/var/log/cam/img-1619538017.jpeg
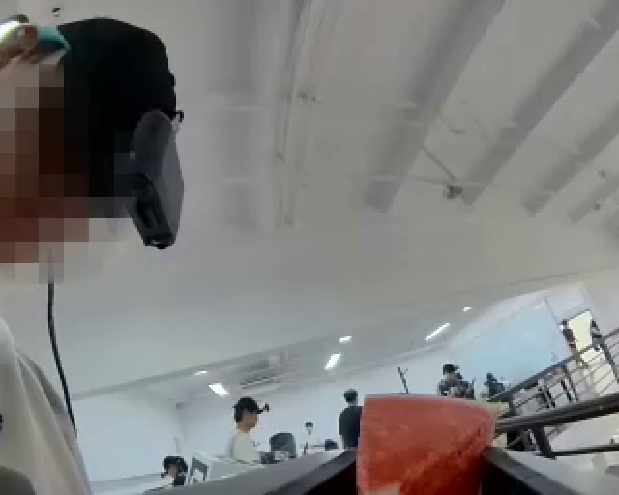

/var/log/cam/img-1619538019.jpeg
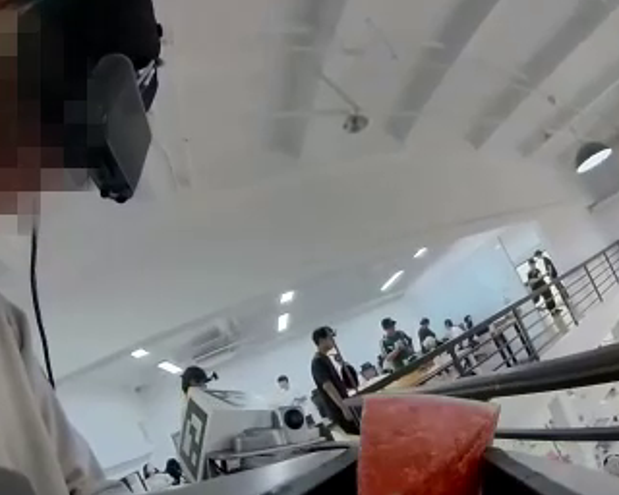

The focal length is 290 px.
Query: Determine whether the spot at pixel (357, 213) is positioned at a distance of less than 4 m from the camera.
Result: yes
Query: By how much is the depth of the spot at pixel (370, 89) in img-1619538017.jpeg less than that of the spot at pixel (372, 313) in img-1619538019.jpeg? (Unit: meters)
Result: 3.63 m
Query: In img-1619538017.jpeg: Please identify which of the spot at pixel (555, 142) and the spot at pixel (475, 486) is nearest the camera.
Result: the spot at pixel (475, 486)
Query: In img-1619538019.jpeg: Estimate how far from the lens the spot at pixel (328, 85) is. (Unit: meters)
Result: about 2.51 m
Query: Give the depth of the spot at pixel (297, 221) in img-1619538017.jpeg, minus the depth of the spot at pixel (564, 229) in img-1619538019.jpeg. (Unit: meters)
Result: -0.66 m
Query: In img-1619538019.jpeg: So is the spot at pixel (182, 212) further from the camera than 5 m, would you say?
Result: no
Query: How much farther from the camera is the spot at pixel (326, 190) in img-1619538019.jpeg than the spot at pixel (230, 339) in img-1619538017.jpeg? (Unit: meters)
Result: 0.59 m
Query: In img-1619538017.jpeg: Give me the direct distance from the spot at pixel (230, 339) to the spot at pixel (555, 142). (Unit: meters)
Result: about 4.15 m
